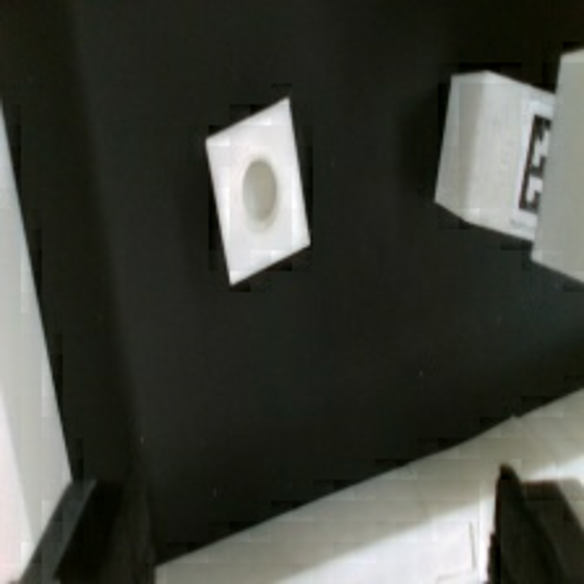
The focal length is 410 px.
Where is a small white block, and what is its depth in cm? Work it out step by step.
Location: (254, 165)
Endpoints: (218, 198), (300, 185)
Span in pixels = √((300 - 218)² + (198 - 185)²) = 83 px
True span ≈ 3.0 cm
Depth = focal length · true span / span in pixels = 410 · 3.0 / 83 = 14.8 cm
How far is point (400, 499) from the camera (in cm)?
17.9
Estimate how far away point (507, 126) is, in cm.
14.8
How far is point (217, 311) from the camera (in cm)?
18.4
